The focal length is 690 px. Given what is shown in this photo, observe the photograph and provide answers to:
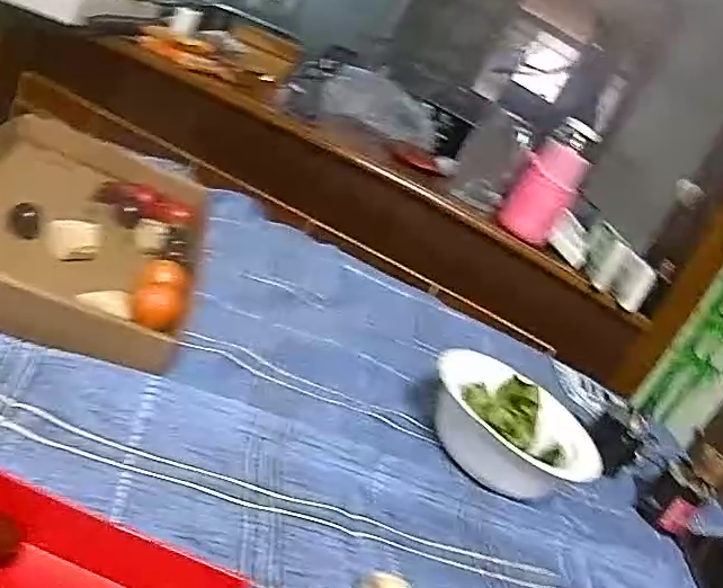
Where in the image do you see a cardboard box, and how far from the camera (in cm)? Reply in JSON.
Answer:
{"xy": [19, 295], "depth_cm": 36.1}

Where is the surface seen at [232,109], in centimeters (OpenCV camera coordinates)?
(-17.5, -26.2, 93.7)

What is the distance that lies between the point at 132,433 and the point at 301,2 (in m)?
0.915

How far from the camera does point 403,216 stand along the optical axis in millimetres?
935

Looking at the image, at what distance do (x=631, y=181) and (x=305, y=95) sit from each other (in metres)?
0.530

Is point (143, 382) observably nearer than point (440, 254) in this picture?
Yes

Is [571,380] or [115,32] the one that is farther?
[115,32]

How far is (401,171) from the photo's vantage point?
3.116 feet

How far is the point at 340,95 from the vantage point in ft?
3.588

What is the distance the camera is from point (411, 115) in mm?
1143

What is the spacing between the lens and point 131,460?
1.113 feet

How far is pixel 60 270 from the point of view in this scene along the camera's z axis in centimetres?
45.5

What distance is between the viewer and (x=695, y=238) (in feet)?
3.105

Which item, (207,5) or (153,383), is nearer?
(153,383)

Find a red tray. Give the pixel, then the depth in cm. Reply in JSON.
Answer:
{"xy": [142, 572], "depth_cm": 26.1}

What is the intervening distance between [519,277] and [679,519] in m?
0.437

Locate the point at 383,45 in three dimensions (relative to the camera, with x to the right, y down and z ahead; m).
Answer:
(0.039, -0.403, 1.070)

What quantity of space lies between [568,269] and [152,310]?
0.670 meters

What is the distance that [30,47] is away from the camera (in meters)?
1.011
